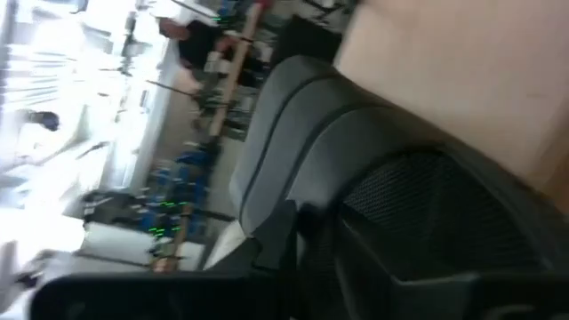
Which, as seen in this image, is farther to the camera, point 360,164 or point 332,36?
point 332,36

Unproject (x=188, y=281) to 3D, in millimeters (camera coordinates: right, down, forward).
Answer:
(-12, 14, 35)

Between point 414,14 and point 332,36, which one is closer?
point 414,14

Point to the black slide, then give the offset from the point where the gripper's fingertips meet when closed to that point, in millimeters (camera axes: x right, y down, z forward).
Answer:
(356, 178), offset (11, -14, -21)

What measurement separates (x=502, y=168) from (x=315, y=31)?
100.17 inches

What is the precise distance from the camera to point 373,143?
9.2 centimetres

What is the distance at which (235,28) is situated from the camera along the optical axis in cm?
283.9

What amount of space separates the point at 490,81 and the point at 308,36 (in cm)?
249.0

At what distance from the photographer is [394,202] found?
0.10m

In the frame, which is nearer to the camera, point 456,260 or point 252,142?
point 456,260

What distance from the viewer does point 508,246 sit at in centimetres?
7.6

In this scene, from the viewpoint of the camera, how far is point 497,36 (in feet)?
0.37

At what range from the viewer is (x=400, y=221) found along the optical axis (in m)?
0.10

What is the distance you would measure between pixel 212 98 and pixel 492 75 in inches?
121.10

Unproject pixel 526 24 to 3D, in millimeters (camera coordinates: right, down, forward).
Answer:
(86, -49, 102)

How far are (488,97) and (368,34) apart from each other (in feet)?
0.43

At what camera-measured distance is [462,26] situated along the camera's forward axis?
0.13 metres

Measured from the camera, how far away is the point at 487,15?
0.389 ft
